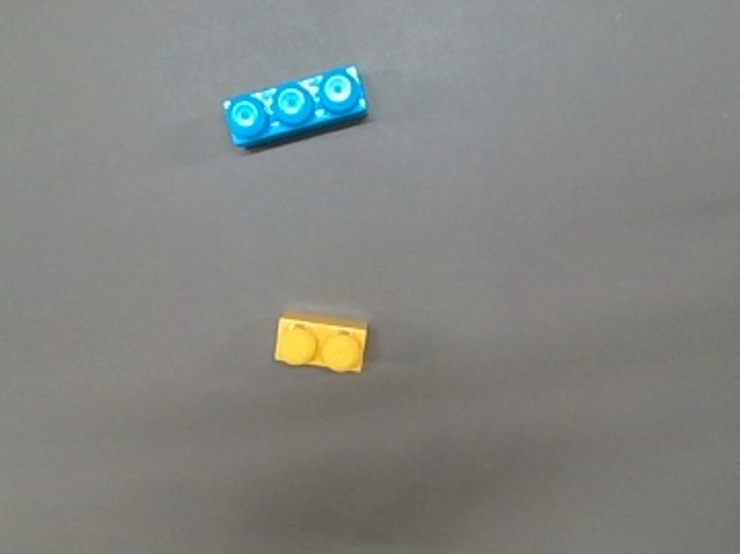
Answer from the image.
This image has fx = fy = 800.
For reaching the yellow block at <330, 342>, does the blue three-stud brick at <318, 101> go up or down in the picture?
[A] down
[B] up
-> A
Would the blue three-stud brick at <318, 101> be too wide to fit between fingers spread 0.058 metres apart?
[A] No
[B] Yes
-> A
